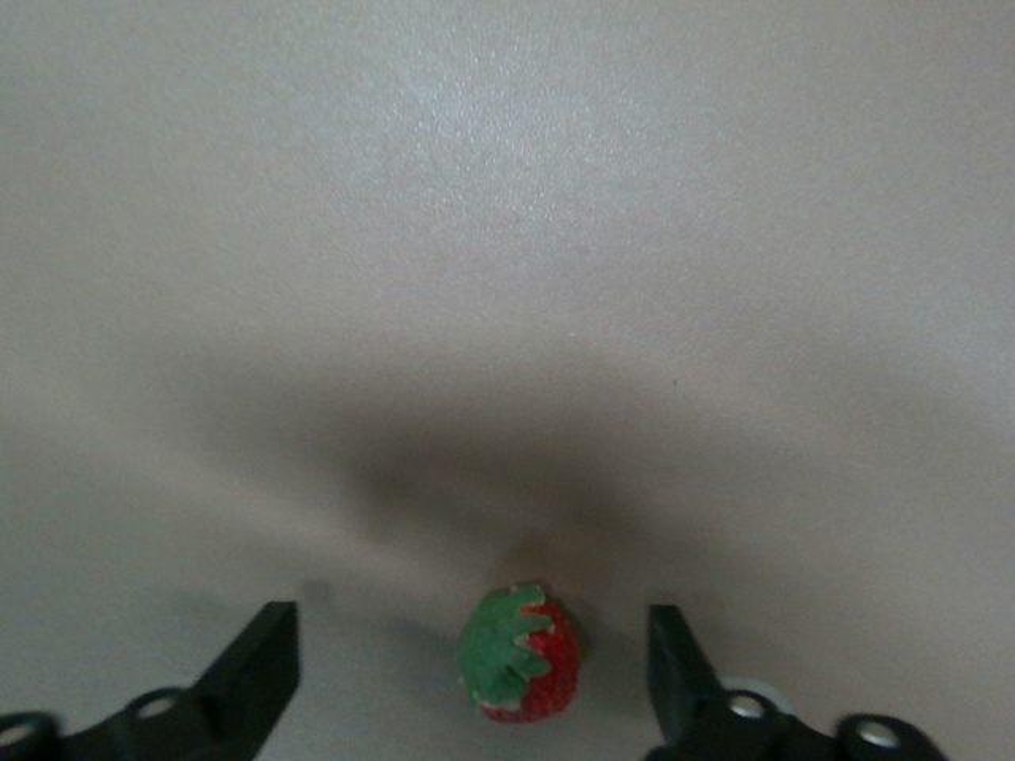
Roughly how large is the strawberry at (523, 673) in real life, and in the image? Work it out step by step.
True span: about 3.0 cm
Endpoints: (499, 592), (537, 719)
Apparent span = sqrt((537 - 499)^2 + (719 - 592)^2) = 133 px
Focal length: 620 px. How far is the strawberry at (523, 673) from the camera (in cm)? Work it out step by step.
Distance = focal length * true span / apparent span = 620 * 3.0 / 133 = 14.0 cm
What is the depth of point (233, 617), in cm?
16.4
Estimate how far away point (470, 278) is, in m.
0.150
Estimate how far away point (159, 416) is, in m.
0.156
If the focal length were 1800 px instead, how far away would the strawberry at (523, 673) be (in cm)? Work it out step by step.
Distance = focal length * true span / apparent span = 1800 * 3.0 / 133 = 40.6 cm
